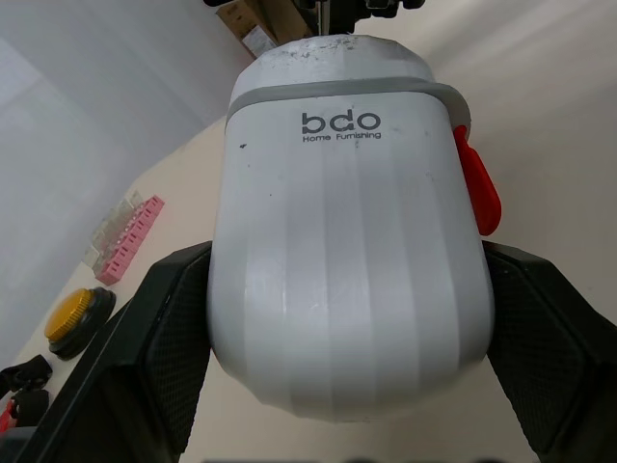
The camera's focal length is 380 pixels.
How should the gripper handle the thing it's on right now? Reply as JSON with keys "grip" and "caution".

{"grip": "hold it by opposite sides with even, moderate pressure", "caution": "the shell looks smooth, so watch for slipping, and keep the fingers clear of the red part on its side"}

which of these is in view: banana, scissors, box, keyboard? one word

Box

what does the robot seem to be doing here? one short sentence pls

It seems to be gripping a white container between its two black fingers.

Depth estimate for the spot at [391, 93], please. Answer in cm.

I'd say 9.7 cm.

